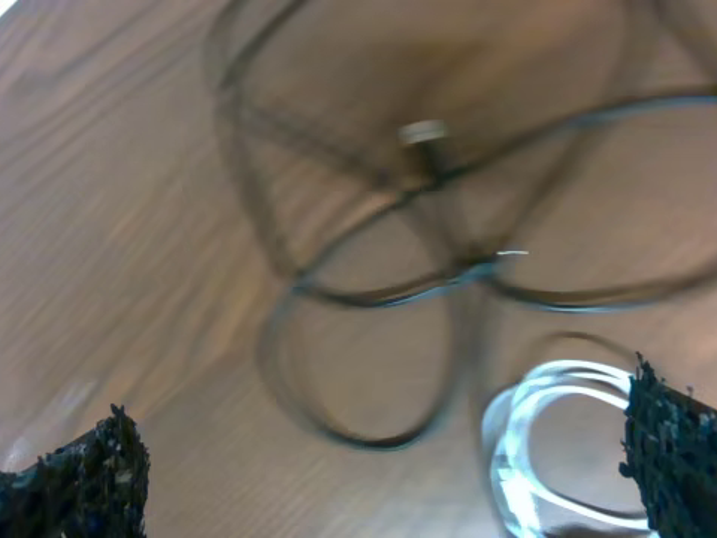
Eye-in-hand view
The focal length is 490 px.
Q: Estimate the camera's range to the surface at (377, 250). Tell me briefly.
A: The range from the camera to the surface at (377, 250) is 29 centimetres.
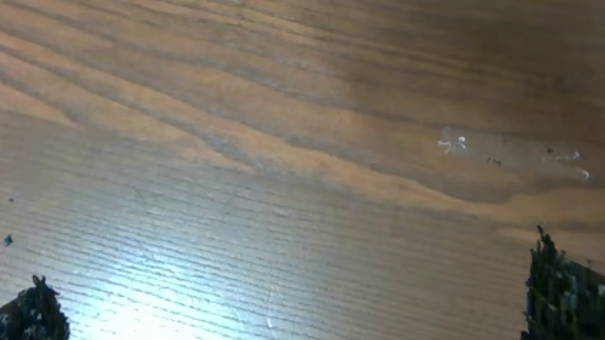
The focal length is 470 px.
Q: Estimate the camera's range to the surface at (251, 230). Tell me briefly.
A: The range from the camera to the surface at (251, 230) is 26 centimetres.
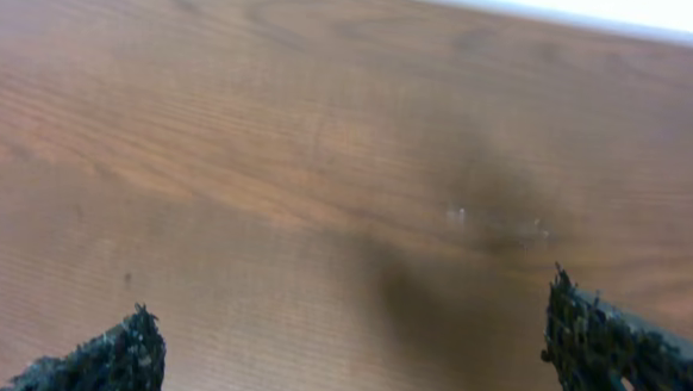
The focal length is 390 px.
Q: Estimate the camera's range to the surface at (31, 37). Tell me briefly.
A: The range from the camera to the surface at (31, 37) is 40 centimetres.
